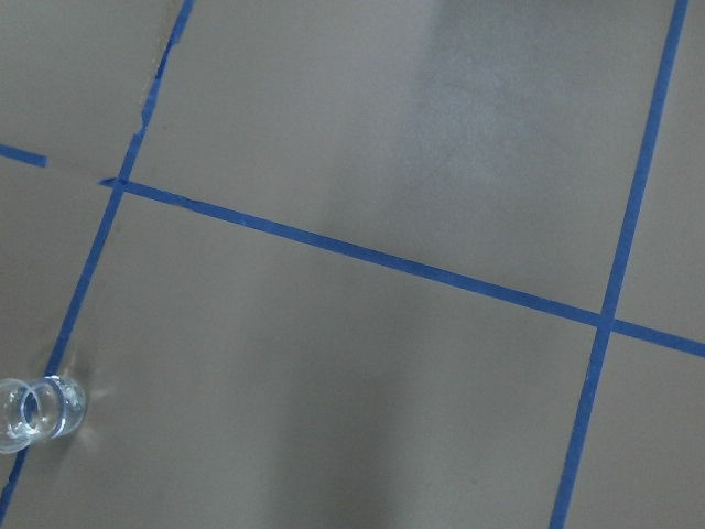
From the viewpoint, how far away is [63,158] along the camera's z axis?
43.7 cm

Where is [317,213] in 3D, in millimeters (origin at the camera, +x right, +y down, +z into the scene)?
(-29, -40, 412)

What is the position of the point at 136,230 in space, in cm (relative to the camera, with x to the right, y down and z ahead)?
(-18.0, -2.7, 42.2)

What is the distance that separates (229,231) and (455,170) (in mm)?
189

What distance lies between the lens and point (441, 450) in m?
0.38

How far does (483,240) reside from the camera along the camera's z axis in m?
0.40

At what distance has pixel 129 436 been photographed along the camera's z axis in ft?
1.31

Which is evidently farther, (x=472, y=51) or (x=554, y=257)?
(x=472, y=51)

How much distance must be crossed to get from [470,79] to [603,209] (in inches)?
5.81

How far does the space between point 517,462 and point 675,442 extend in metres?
0.11

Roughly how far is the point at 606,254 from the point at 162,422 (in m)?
0.37

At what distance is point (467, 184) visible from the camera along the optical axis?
40.5cm

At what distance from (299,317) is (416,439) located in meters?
0.13

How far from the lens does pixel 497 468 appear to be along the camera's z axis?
1.226ft

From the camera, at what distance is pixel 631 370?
37.6cm

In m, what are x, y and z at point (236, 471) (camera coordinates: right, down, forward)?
(-0.089, 0.159, 0.388)

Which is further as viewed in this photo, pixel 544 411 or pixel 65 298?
pixel 65 298

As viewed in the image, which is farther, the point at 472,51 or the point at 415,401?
the point at 472,51

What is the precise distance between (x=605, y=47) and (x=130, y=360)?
1.502ft

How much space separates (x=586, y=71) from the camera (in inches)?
16.15

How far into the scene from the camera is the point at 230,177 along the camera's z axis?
0.42 m
